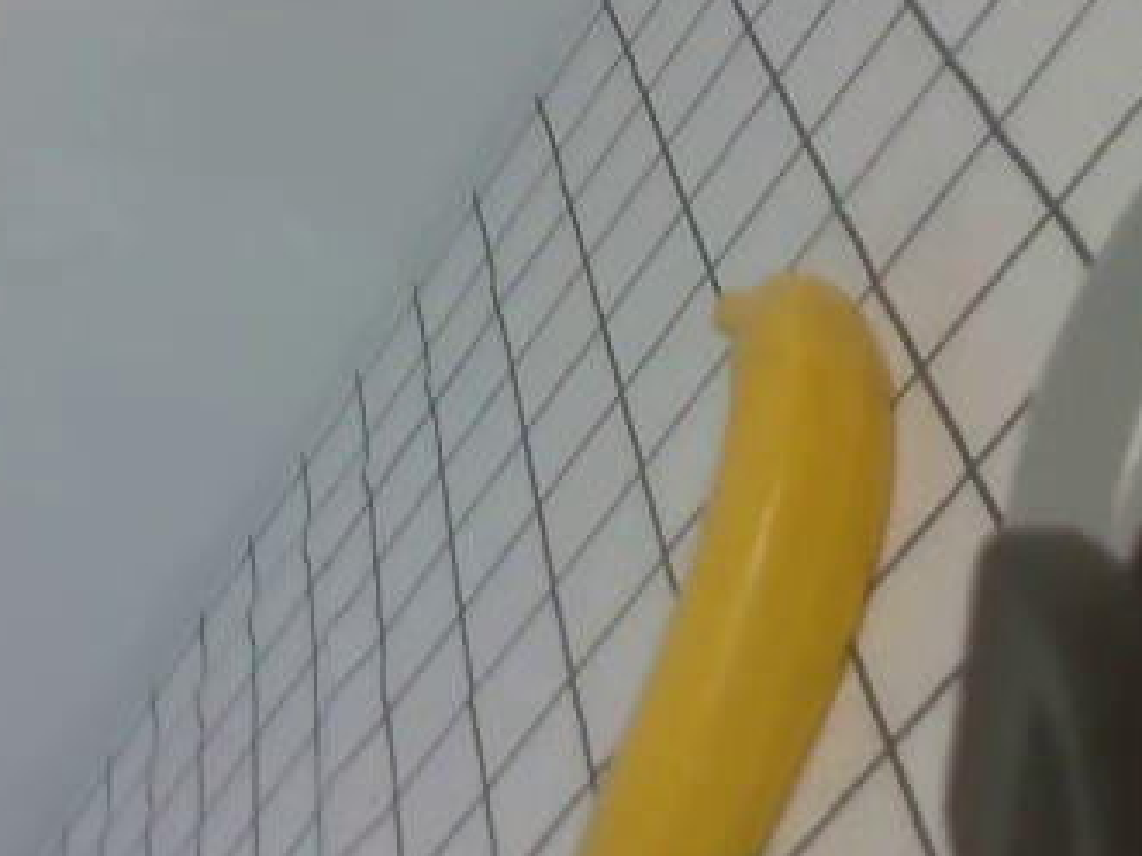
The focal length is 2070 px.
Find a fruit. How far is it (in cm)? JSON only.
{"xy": [746, 664], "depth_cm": 44.8}
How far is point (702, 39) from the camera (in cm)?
66.8
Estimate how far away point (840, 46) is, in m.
0.58
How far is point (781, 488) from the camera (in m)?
0.46
